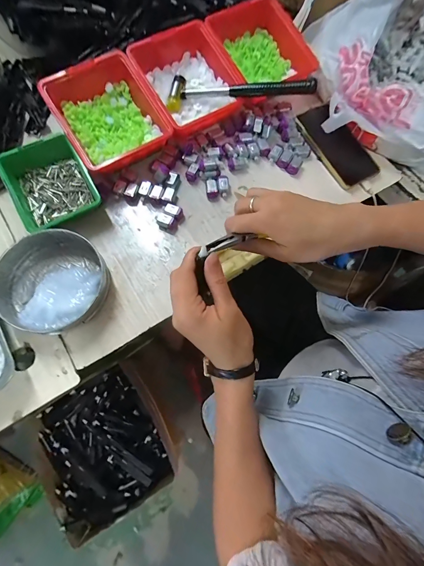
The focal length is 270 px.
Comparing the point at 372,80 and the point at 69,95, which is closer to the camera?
the point at 69,95

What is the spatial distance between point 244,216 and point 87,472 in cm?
65.4

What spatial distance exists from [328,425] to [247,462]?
0.345ft

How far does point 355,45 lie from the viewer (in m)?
0.449

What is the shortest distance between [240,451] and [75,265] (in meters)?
0.331

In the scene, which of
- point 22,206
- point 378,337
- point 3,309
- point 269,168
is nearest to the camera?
point 378,337

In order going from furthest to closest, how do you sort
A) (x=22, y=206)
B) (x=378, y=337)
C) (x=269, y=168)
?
(x=269, y=168) → (x=22, y=206) → (x=378, y=337)

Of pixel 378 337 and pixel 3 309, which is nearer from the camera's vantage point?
pixel 378 337

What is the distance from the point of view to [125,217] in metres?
0.440

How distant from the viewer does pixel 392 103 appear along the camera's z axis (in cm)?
41.3

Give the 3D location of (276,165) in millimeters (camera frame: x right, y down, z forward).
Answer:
(111, -203, 474)

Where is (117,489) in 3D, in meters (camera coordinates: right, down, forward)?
(-0.211, 0.459, 0.612)

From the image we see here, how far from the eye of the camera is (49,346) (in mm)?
378

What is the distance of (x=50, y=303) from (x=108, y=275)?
8.2 cm

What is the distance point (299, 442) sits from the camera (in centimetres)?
22.6

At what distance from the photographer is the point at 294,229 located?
272mm

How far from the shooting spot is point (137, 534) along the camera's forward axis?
890 millimetres

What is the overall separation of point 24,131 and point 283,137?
0.455m

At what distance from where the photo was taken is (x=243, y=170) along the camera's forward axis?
1.536 ft

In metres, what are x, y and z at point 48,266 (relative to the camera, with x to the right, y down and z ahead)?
(-0.244, -0.025, 0.409)

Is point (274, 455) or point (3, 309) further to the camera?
point (3, 309)

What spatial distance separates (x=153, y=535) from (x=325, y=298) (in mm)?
978

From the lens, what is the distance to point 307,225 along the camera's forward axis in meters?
0.271
